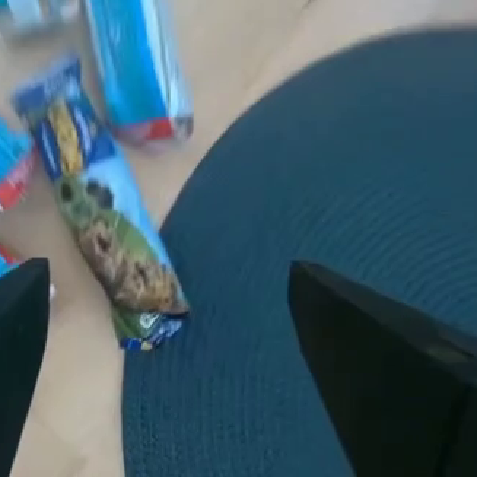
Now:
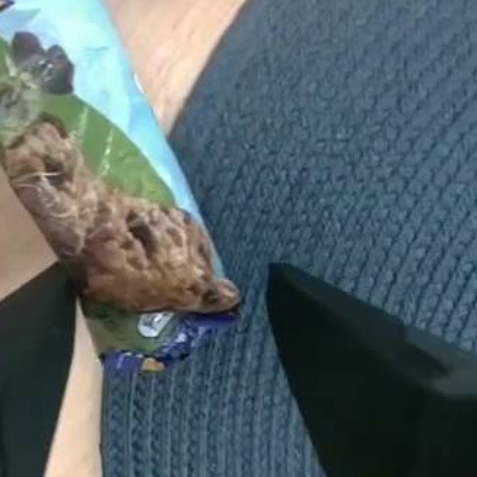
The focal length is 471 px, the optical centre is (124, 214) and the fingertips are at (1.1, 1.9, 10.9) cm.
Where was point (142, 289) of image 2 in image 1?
[141, 299]
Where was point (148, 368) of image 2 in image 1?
[144, 348]
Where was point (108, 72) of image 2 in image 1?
[130, 198]
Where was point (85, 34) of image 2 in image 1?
[120, 180]
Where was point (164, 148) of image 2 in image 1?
[155, 234]
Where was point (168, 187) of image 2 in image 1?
[156, 253]
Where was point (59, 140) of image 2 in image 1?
[104, 229]
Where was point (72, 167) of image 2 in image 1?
[110, 241]
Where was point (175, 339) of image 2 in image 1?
[158, 331]
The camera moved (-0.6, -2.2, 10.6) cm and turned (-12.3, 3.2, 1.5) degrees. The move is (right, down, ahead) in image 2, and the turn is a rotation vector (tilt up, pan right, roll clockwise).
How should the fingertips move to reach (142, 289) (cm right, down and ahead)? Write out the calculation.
Same point in image 1: (141, 299)
Lens distortion: small
Corrected for the turn = (141, 299) rotated by (12.3, -3.2, -1.5) degrees = (115, 197)
Shift in y = 197 - 289 = -92 px
Pixels from centre = 197 - 214 = -17 px
Depth = (focal length × move down - pixels from centre × move ahead) / shift = (471 × (-2.2) - (-17) × 10.6) / (-92) = (-1036.2 - (-180.2)) / (-92) = -856 / (-92) = 9.3 cm
Right of the camera = (x - centre x) × depth / focal length = (142 - 124) × 9.3 / 471 = 0.4 cm
Down from the camera = (y - centre y) × depth / focal length = (289 - 214) × 9.3 / 471 = 1.5 cm
From the fingertips = (right, down, depth) - fingertips = (0.4, 1.5, 9.3) - (1.1, 1.9, 10.9) = (-0.7, -0.4, -1.6) cm
If I closed now, would that point be between the fingertips? yes
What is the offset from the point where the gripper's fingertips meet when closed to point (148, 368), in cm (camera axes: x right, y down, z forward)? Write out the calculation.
Same point in image 1: (144, 348)
Lens distortion: small
Corrected for the turn = (144, 348) rotated by (12.3, -3.2, -1.5) degrees = (119, 243)
Shift in y = 243 - 368 = -125 px
Pixels from centre = 243 - 214 = 29 px
Depth = (focal length × move down - pixels from centre × move ahead) / shift = (471 × (-2.2) - 29 × 10.6) / (-125) = (-1036.2 - 307.4) / (-125) = -1343.6 / (-125) = 10.7 cm
Right of the camera = (x - centre x) × depth / focal length = (148 - 124) × 10.7 / 471 = 0.5 cm
Down from the camera = (y - centre y) × depth / focal length = (368 - 214) × 10.7 / 471 = 3.5 cm
From the fingertips = (right, down, depth) - fingertips = (0.5, 3.5, 10.7) - (1.1, 1.9, 10.9) = (-0.6, 1.6, -0.2) cm
If I closed now, would that point be between the fingertips? maybe
